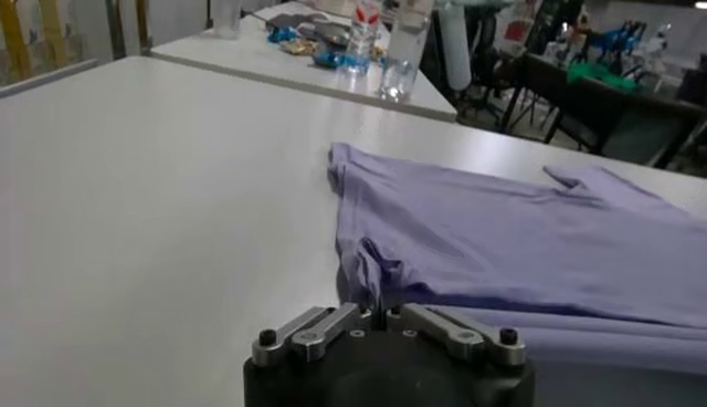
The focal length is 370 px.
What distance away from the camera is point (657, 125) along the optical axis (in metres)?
2.24

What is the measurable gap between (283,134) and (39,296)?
11.89 inches

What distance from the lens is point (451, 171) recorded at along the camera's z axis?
1.488 ft

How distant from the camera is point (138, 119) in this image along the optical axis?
40.4 cm

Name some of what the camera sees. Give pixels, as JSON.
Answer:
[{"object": "fabric", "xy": [370, 265]}]

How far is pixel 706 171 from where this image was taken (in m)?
3.61

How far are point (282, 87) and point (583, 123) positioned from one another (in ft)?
7.48

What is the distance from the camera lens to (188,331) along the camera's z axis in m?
0.20

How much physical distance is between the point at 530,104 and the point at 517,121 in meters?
0.36

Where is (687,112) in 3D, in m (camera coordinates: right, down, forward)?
(1.877, -0.545, 2.033)

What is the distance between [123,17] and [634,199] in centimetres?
217.1

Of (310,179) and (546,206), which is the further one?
(546,206)

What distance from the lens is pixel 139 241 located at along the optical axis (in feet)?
0.83

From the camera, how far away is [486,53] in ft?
11.51

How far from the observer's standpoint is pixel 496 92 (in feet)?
12.81

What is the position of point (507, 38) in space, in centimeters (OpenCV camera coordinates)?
(204.3, -227.1, 480.9)

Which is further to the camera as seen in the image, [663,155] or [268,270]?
[663,155]

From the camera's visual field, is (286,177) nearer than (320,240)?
No
